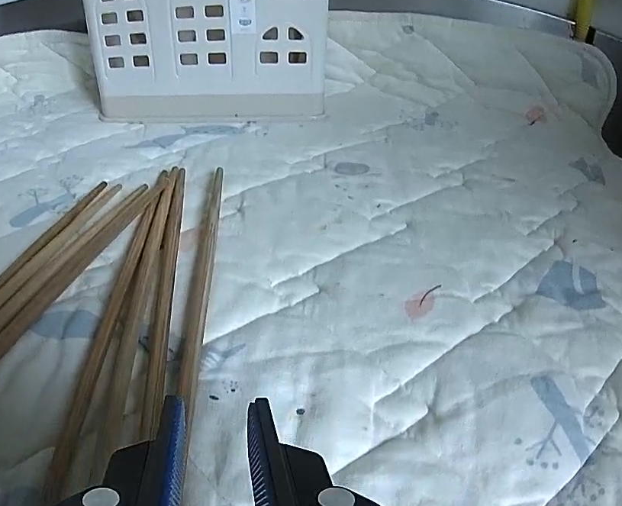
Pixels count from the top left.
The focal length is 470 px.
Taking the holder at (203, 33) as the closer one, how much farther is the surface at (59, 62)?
Approximately 0.104 m.
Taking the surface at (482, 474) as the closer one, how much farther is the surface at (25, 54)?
Approximately 0.271 m.
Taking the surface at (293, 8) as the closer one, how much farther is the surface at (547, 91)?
Approximately 0.097 m.
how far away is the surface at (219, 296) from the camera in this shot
Approximately 0.206 m.
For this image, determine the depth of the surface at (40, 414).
Approximately 0.148 m.
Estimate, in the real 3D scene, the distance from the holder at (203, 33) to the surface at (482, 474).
Approximately 0.330 m.
